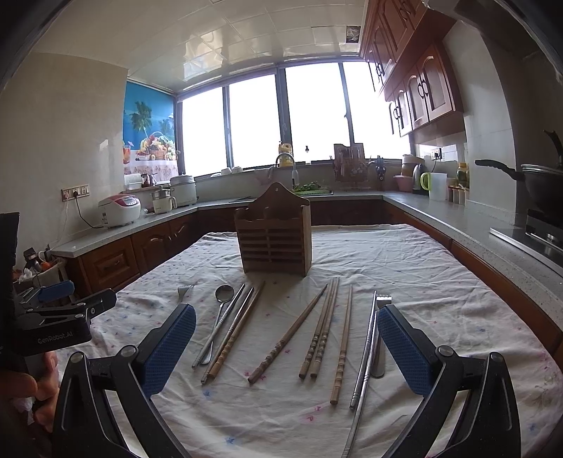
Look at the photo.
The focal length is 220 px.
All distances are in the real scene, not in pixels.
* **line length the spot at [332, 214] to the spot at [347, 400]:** 1.37 meters.
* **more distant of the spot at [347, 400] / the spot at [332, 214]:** The spot at [332, 214].
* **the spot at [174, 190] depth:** 1.83 meters.
